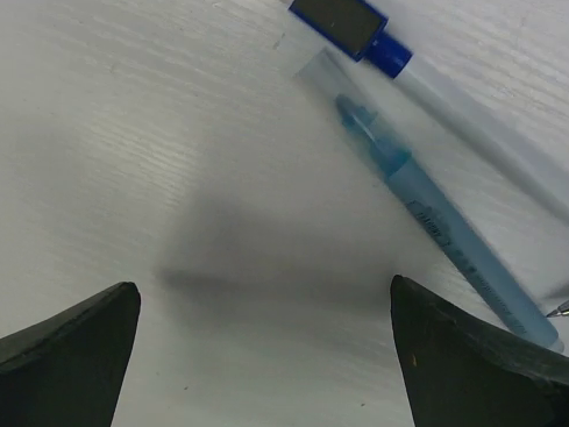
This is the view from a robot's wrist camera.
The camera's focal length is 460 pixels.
### Judging from the image, how far is the surface at (175, 192) from the surface at (376, 326), in inches? Tell me briefly.
I'd say 3.2 inches.

### Report the depth value at the surface at (530, 122). Report lengths in inches. Tell me briefly.
Roughly 5.1 inches from the viewpoint.

### Where along the depth axis is the surface at (169, 102), counting from the camera, in inches? Tell me briefly.
5.5 inches from the camera.

### How far does the surface at (376, 326) lie from the point of view of this shot, in inches? Tell me briefly.
About 6.2 inches from the camera.

### Estimate how far from the lens the surface at (58, 205) is. Report lengths in inches. Tell me briefly.
6.1 inches.

### I'd like to know the distance between the surface at (530, 122) and the surface at (58, 205). Report lengths in inches. Tell me briefly.
My estimate is 5.9 inches.

